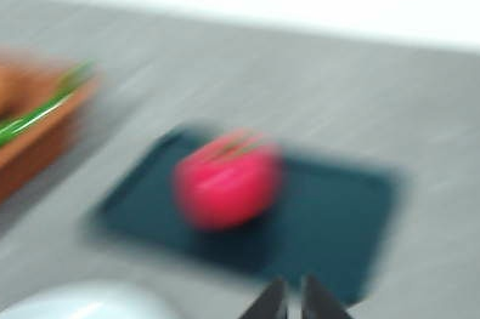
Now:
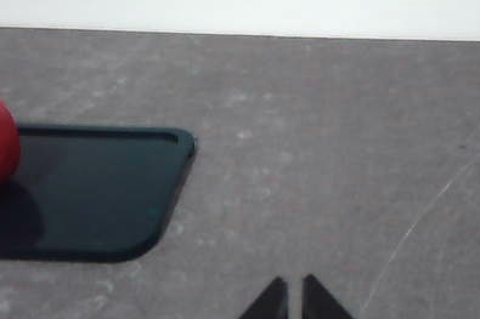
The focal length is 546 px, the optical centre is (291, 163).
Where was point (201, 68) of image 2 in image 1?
[411, 89]
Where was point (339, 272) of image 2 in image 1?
out of view
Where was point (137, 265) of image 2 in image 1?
[355, 313]
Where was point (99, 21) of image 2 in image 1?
[322, 22]
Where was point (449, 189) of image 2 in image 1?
out of view
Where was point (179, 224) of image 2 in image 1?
[387, 278]
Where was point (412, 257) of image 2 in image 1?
out of view
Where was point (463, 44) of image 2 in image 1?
out of view
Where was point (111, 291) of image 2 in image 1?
out of view
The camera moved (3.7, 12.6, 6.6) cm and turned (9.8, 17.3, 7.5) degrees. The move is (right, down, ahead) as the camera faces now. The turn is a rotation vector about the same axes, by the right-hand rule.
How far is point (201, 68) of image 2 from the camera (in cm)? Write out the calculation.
In image 1: (411, 89)
Lens distortion: small
Corrected for the turn = (411, 89) rotated by (-9.8, -17.3, -7.5) degrees = (240, 180)
Shift in y = 180 - 68 = 112 px
Pixels from centre = 180 - 163 = 17 px
Depth = (focal length * move down - pixels from centre * move ahead) / shift = (546 * 12.6 - 17 * 6.6) / 112 = (6879.6 - 112.2) / 112 = 6767.4 / 112 = 60.4 cm
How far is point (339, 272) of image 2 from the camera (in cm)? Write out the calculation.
In image 1: out of view, so can't triangulate
Depth by eye ≈ 32.8 cm
